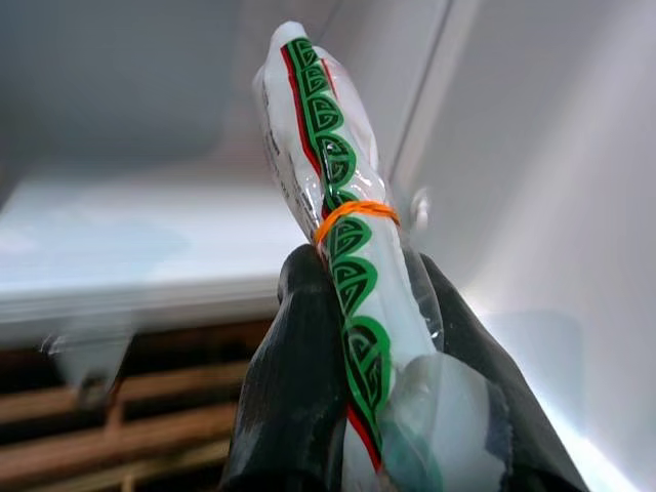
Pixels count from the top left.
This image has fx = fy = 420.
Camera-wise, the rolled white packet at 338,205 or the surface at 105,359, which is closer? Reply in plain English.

Of the rolled white packet at 338,205 and the surface at 105,359, the lower depth value goes to the rolled white packet at 338,205.

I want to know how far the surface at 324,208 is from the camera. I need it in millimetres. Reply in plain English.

The surface at 324,208 is at a depth of 81 millimetres.

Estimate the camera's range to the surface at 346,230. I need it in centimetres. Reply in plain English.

The range from the camera to the surface at 346,230 is 7.2 centimetres.

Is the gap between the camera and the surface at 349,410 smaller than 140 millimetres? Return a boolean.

True

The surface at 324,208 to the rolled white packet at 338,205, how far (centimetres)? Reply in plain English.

The straight-line distance between the surface at 324,208 and the rolled white packet at 338,205 is 0.4 centimetres.

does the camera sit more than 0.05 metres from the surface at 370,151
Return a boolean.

True

